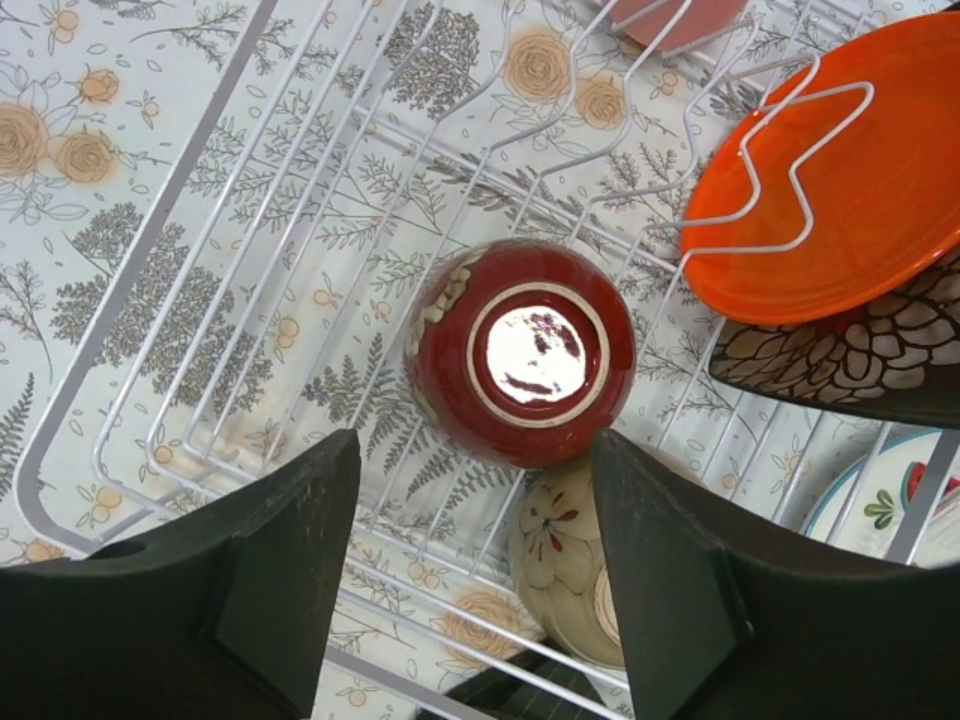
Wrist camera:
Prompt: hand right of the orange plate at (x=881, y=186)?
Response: no

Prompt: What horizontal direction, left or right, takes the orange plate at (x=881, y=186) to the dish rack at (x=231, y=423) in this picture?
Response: left

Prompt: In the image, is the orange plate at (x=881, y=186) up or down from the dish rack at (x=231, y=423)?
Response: up

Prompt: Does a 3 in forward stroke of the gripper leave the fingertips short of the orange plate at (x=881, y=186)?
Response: yes

